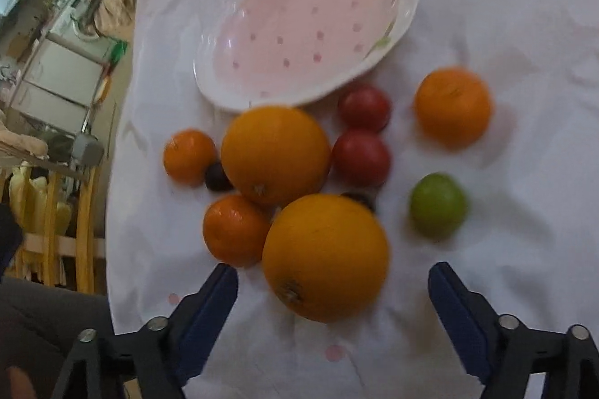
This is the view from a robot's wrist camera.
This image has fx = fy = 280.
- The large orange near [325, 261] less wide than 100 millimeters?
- yes
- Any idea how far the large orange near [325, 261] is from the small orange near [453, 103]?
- It's about 96 millimeters.
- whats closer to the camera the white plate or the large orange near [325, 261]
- The large orange is nearer.
